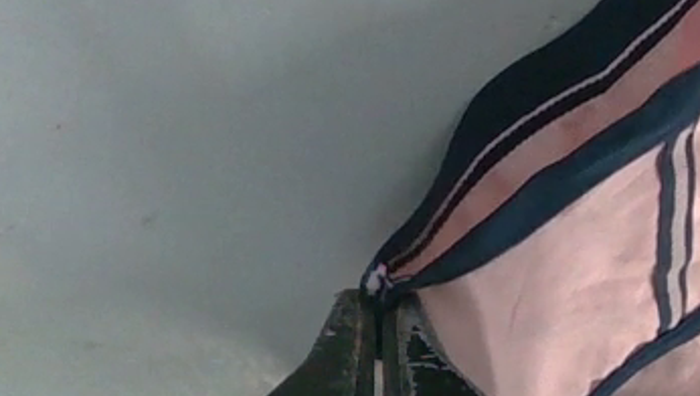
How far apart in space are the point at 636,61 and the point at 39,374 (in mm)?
119

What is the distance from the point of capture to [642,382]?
0.679 ft

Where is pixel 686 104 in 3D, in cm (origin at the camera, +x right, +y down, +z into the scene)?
(6.5, -1.8, 16.5)

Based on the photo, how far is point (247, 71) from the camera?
0.446 feet

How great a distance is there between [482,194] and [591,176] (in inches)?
0.91

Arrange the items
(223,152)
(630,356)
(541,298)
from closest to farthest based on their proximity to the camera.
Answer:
(223,152) → (541,298) → (630,356)

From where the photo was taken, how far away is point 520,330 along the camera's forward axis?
17.8 cm

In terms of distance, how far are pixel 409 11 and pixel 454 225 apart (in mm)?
40

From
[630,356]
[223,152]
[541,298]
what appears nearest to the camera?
[223,152]

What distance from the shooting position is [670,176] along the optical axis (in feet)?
0.583

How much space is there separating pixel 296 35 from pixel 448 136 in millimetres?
38

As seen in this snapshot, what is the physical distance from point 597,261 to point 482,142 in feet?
0.143

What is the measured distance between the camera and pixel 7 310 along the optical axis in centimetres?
13.8

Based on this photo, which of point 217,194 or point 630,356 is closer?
point 217,194

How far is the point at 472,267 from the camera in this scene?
0.539 ft

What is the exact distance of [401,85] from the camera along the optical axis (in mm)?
150

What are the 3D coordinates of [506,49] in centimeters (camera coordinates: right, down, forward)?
(2.8, -2.7, 15.6)

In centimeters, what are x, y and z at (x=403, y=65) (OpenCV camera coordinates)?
(0.9, -2.3, 14.8)

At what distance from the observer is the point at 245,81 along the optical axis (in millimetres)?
137

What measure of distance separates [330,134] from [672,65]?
0.068 metres

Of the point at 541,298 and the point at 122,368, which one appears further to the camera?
the point at 541,298

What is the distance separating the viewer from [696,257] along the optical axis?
7.64 inches
